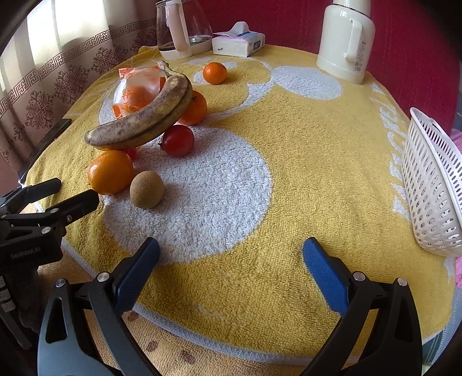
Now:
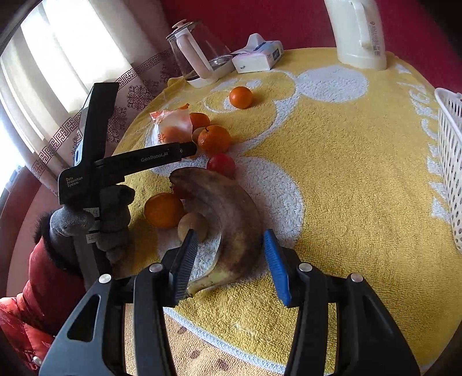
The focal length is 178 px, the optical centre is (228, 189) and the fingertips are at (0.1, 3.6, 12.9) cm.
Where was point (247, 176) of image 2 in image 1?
[212, 145]
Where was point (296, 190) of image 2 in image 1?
[265, 165]
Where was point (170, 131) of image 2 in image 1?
[136, 89]
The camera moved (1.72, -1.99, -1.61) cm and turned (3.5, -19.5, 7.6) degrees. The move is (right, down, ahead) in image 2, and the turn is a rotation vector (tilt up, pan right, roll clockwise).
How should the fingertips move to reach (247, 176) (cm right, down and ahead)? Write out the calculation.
Same point in image 1: (212, 145)
Lens distortion: small
With the camera's turn undone = (212, 145) rotated by (-3.5, 19.5, -7.6) degrees = (268, 154)
Parallax in y = 154 - 176 = -22 px
Pixels from centre = 154 - 189 = -35 px
Depth = (focal length × move down - pixels from centre × move ahead) / parallax = (178 × (-1.99) - (-35) × (-1.61)) / (-22) = (-354.22 - 56.35) / (-22) = -410.57 / (-22) = 18.7 cm
Right of the camera = (x - centre x) × depth / focal length = (247 - 228) × 18.7 / 178 = 2.0 cm
Down from the camera = (y - centre y) × depth / focal length = (176 - 189) × 18.7 / 178 = -1.4 cm
From the fingertips = (right, down, depth) - fingertips = (2.0, -1.4, 18.7) - (0.1, 3.6, 12.9) = (1.9, -5.0, 5.8) cm
Between the fingers? no
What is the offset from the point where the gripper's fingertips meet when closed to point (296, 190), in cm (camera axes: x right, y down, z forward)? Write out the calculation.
Same point in image 1: (265, 165)
Lens distortion: too large to triangulate
Depth by eye ≈ 14.9 cm
Right of the camera ≈ 6.0 cm
Down from the camera ≈ 0.1 cm
From the fingertips = (right, down, depth) - fingertips = (6.0, 0.1, 14.9) - (0.1, 3.6, 12.9) = (5.9, -3.5, 2.0) cm
Between the fingers? no
